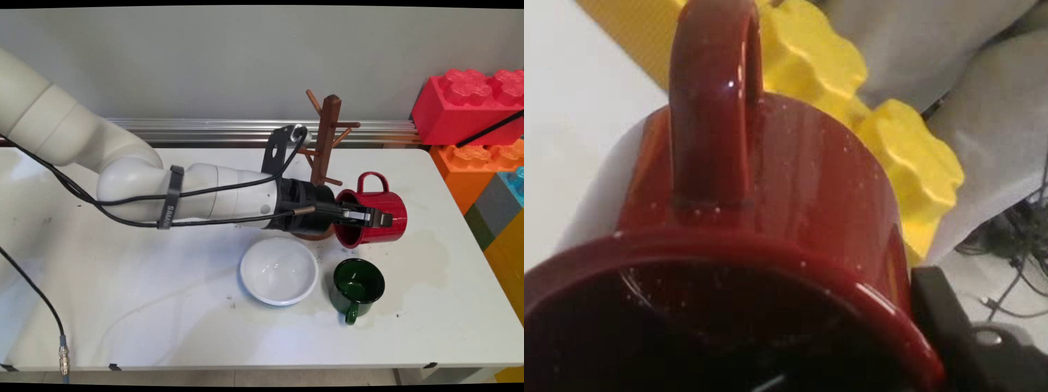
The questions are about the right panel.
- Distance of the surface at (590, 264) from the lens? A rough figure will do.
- 13 cm.
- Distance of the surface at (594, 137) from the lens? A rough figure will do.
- 47 cm.
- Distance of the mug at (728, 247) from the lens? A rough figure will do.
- 13 cm.
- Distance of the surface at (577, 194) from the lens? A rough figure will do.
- 44 cm.
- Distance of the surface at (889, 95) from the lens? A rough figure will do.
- 103 cm.
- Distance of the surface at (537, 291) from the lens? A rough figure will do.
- 13 cm.
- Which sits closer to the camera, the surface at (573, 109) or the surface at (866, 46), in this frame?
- The surface at (573, 109).
